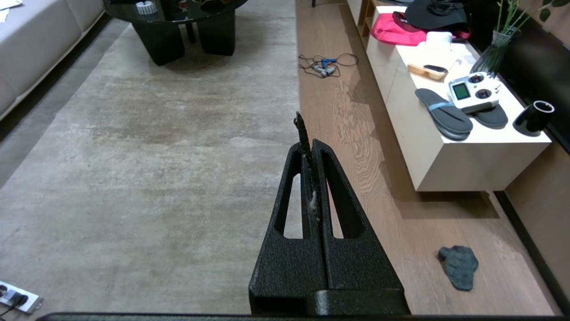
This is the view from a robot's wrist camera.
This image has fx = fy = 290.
- How far away does the surface at (475, 70) sit from the point where this was shot in m?
- Approx. 1.22 m.
- How far away does the surface at (249, 48) sit from the point where this was shot in m?
- Approx. 2.15 m.
- How far away does the surface at (533, 131) sit from the point where this was shot in m?
- Approx. 1.02 m.
- How far away does the surface at (55, 109) sit from the point where this was shot in m?
- Approx. 1.69 m.
- How far away does the surface at (132, 112) sit from the point where this was shot in m?
- Approx. 1.68 m.
